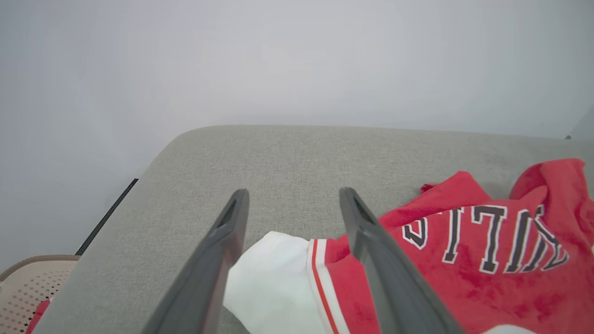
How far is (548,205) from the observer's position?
209mm

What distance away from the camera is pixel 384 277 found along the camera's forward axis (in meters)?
0.067

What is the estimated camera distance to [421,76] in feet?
1.688

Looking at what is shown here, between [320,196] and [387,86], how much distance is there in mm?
371

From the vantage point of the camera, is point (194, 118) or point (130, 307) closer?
point (130, 307)

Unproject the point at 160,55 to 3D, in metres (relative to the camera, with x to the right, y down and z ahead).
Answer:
(-0.304, -0.240, 0.497)

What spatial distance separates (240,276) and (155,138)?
1.929ft

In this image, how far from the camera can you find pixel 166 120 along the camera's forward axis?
0.608 metres

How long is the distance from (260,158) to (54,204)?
1.961ft

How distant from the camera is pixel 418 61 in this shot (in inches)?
19.40

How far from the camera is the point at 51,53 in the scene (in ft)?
1.603

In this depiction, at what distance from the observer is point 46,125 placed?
1.669ft

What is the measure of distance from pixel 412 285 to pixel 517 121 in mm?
775

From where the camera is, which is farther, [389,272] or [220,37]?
[220,37]

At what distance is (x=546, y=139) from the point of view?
16.02 inches

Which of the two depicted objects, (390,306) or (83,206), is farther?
(83,206)

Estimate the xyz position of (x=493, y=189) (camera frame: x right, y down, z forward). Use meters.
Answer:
(0.265, 0.036, 0.296)
